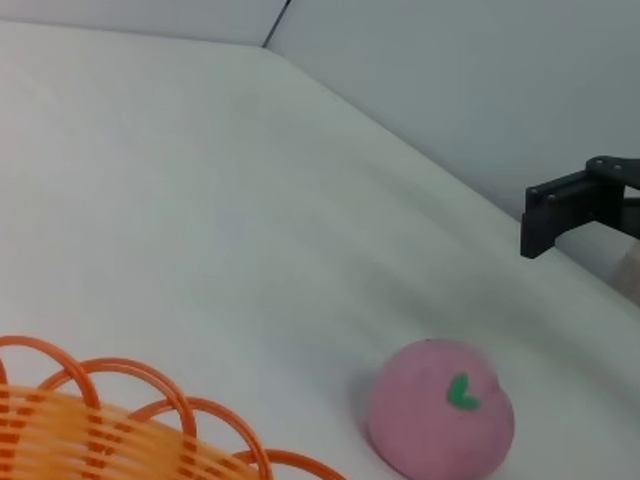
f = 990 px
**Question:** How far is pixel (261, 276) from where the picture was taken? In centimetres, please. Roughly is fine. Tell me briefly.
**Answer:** The distance from the camera to pixel (261, 276) is 51 cm.

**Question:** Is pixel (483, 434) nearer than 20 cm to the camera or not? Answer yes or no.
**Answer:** No

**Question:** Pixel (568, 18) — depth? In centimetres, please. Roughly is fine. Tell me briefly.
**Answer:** Relative to the camera, pixel (568, 18) sits at a depth of 81 cm.

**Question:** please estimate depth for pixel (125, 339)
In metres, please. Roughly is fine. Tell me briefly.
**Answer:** The camera is separated from pixel (125, 339) by 0.40 m.

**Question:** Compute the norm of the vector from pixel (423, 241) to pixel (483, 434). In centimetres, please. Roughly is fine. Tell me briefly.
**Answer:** Measured in 3D, the distance from pixel (423, 241) to pixel (483, 434) is 28 cm.

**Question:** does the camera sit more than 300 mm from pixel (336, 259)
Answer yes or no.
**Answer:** Yes

